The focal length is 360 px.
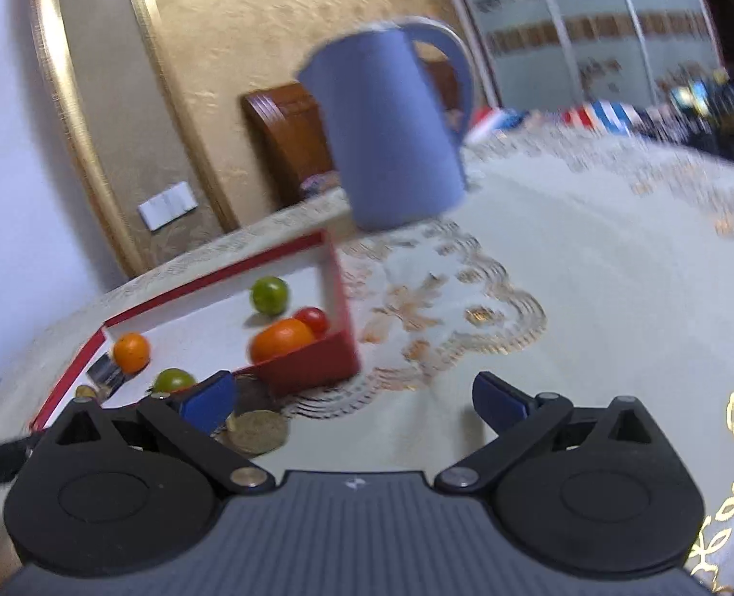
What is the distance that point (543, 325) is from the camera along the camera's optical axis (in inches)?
7.53

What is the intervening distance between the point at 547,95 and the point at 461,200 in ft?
10.718

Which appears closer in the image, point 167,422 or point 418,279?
point 167,422

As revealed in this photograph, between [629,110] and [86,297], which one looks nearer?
[86,297]

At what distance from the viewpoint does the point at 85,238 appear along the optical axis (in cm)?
82.8

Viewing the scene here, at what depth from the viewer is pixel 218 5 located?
0.953 meters

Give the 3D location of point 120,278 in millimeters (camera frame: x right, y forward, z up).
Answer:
(-766, 928, 55)

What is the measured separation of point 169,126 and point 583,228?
1.131 m

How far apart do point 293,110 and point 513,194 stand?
1.106m

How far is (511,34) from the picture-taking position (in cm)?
245.9

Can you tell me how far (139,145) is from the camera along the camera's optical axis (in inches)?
33.28

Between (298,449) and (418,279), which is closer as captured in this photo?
(298,449)

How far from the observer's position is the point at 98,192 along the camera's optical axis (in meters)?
0.763

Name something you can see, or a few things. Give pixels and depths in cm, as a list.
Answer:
- blue pitcher (393, 127): 35.1 cm

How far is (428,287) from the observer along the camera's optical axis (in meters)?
0.267

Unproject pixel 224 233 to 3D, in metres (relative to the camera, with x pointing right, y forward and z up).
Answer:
(-0.469, 1.107, 0.212)

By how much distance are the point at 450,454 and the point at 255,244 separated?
46.4 cm

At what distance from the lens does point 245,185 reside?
1.175 meters
